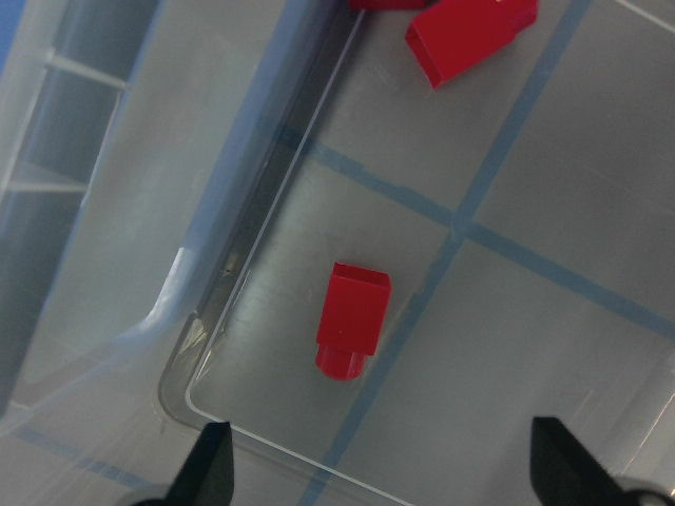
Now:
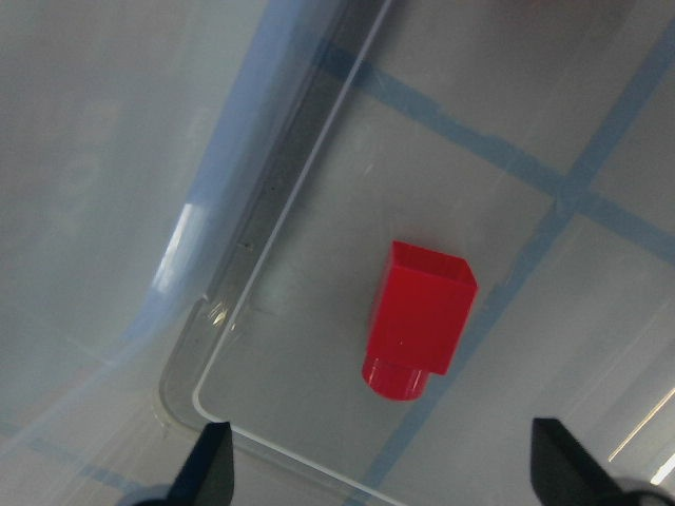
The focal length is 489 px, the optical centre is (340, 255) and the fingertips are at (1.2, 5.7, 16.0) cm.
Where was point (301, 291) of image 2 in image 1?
[269, 303]
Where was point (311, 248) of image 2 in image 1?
[276, 270]
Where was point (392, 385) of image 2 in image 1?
[338, 367]
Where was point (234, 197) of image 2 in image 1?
[218, 234]
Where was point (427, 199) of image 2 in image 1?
[358, 231]
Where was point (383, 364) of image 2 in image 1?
[330, 350]
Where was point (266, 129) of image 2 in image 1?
[241, 184]
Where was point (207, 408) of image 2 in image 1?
[197, 405]
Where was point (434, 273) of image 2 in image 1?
[360, 280]
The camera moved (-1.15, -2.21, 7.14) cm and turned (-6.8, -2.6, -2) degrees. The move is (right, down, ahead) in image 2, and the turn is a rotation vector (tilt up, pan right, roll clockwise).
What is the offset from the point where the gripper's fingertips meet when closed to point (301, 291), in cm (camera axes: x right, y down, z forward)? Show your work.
Match in image 1: (269, 303)
Lens distortion: small
Corrected for the turn = (269, 303) rotated by (6.8, 2.6, 2) degrees = (291, 243)
Shift in y = 243 - 291 = -48 px
Pixels from centre = 243 - 255 = -12 px
Depth = (focal length · move down - pixels from centre · move ahead) / shift = (489 · (-2.21) - (-12) · 7.14) / (-48) = (-1080.69 - (-85.68)) / (-48) = -995.01 / (-48) = 20.7 cm
Right of the camera = (x - centre x) · depth / focal length = (301 - 340) · 20.7 / 489 = -1.7 cm
Down from the camera = (y - centre y) · depth / focal length = (291 - 255) · 20.7 / 489 = 1.5 cm
Offset = (right, down, depth) - fingertips = (-1.7, 1.5, 20.7) - (1.2, 5.7, 16.0) = (-2.9, -4.2, 4.7) cm
Would the fingertips close on that exact spot? no
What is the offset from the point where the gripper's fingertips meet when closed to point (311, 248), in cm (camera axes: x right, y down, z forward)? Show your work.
Match in image 1: (276, 270)
Lens distortion: small
Corrected for the turn = (276, 270) rotated by (6.8, 2.6, 2) degrees = (299, 210)
Shift in y = 210 - 248 = -38 px
Pixels from centre = 210 - 255 = -45 px
Depth = (focal length · move down - pixels from centre · move ahead) / shift = (489 · (-2.21) - (-45) · 7.14) / (-38) = (-1080.69 - (-321.3)) / (-38) = -759.39 / (-38) = 20.0 cm
Right of the camera = (x - centre x) · depth / focal length = (311 - 340) · 20.0 / 489 = -1.2 cm
Down from the camera = (y - centre y) · depth / focal length = (248 - 255) · 20.0 / 489 = -0.3 cm
Offset = (right, down, depth) - fingertips = (-1.2, -0.3, 20.0) - (1.2, 5.7, 16.0) = (-2.4, -6.0, 4.0) cm
Would the fingertips close on that exact spot? no
